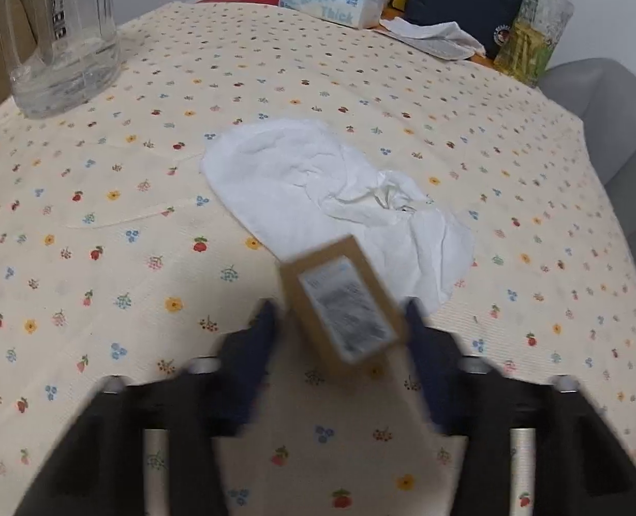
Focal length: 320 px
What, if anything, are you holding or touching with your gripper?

A small brown box with a white label appears to be held between the gripper's fingers.

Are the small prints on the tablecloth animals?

No, they are flowers and fruit.

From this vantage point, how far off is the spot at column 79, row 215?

140 millimetres

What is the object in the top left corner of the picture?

A clear container, like a glass jug.

